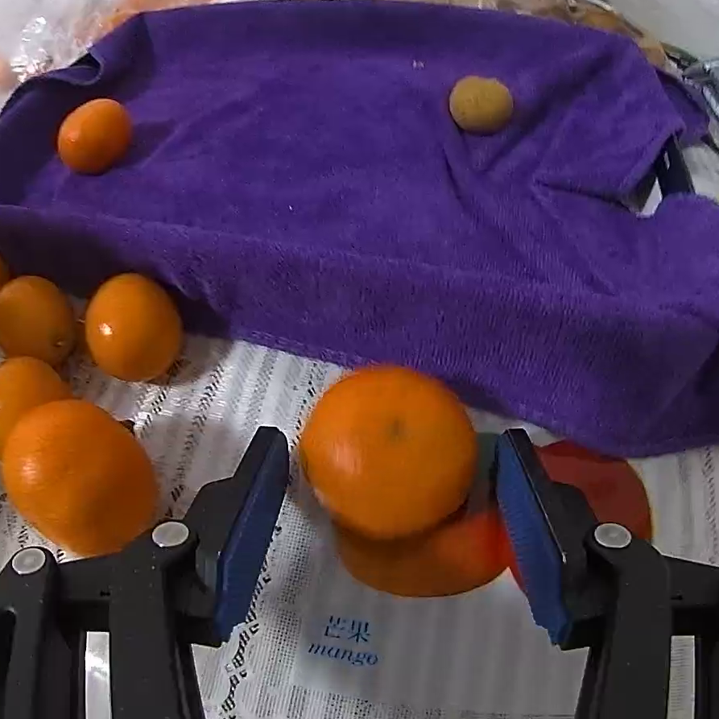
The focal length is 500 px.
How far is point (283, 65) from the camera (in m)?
0.26
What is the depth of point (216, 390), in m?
0.14
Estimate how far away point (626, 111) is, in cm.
19.2
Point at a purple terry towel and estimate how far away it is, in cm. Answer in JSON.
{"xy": [298, 181], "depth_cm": 19.2}
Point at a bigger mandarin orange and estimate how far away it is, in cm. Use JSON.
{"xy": [387, 443], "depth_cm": 10.2}
